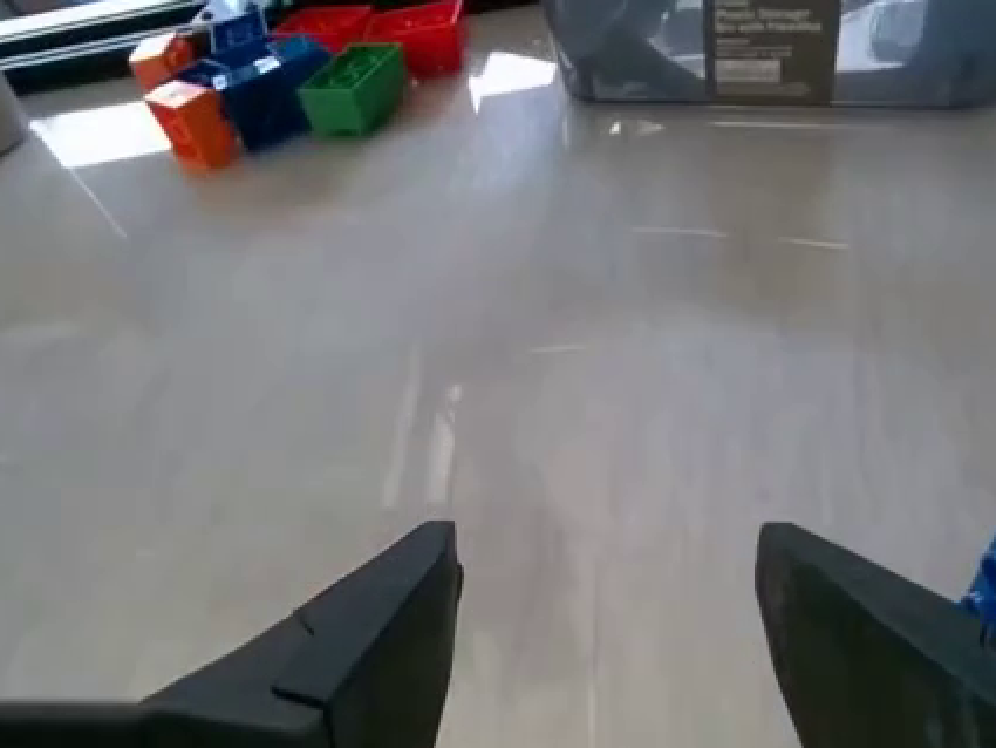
Query: The blue block at x=258, y=92: how wide (metres)? Reply in plain English.
Result: The physical width of the blue block at x=258, y=92 comes out to 0.033 meters.
Query: Estimate, in the real 3D scene, the distance from the blue block at x=258, y=92 to the orange brick at x=165, y=50. Answer in metres. Reply in plain English.
Result: Measured point to point, the blue block at x=258, y=92 and the orange brick at x=165, y=50 are 0.095 meters apart.
Query: How far is the blue block at x=258, y=92 from me, looking through this camera (metres)? Reply in plain English.
Result: The picture puts the blue block at x=258, y=92 at a depth of 0.351 meters.
